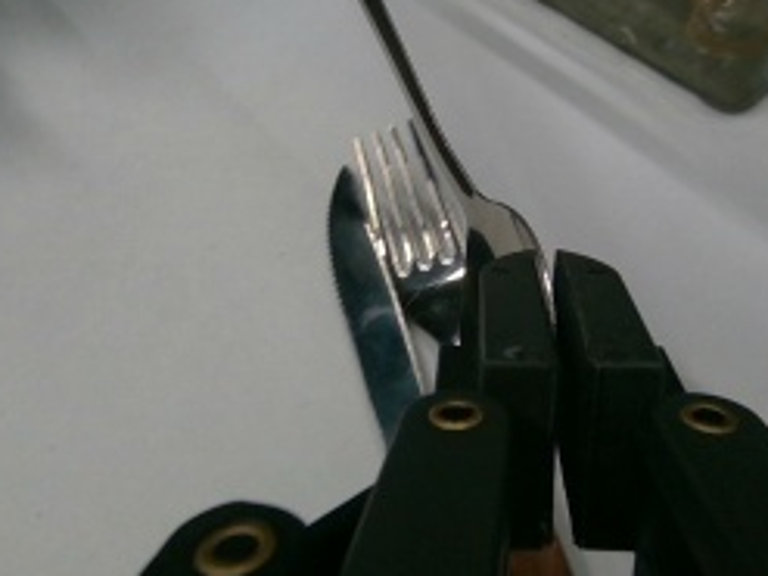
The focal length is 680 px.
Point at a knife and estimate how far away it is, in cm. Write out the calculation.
Position in the image: (377, 325)
Endpoints: (346, 311), (394, 296)
Size in the image = sqrt((394 - 346)^2 + (311 - 296)^2) = 50 px
Actual size: about 1.4 cm
Distance = focal length * actual size / size in the image = 680 * 1.4 / 50 = 19.0 cm
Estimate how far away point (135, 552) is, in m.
0.158
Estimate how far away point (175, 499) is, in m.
0.164
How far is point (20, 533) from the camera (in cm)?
16.2
